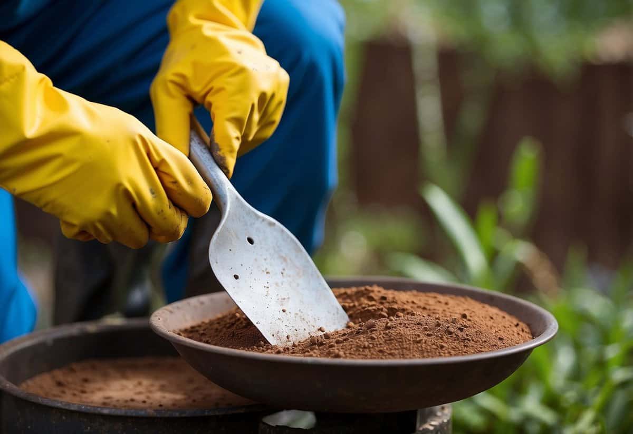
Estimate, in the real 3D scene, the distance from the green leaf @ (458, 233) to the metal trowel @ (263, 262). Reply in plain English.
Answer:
Measured point to point, the green leaf @ (458, 233) and the metal trowel @ (263, 262) are 625 mm apart.
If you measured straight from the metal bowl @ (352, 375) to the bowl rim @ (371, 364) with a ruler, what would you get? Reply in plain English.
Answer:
Measured in 3D, the distance from the metal bowl @ (352, 375) to the bowl rim @ (371, 364) is 19 mm.
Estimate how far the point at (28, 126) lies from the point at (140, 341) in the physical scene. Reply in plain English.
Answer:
The direct distance between the point at (140, 341) and the point at (28, 126) works out to 420 mm.
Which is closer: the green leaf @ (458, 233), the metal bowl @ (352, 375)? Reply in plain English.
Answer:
Looking at the green leaf @ (458, 233) and the metal bowl @ (352, 375), what sits nearer the lens is the metal bowl.
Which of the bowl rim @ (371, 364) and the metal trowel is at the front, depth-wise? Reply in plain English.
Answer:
Of the metal trowel and the bowl rim @ (371, 364), the one nearer the lens is the bowl rim.
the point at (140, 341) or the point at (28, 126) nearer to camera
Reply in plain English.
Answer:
Of the point at (140, 341) and the point at (28, 126), the camera is closer to the point at (28, 126).
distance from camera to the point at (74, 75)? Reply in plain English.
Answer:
Relative to the camera, the point at (74, 75) sits at a depth of 1252 mm.
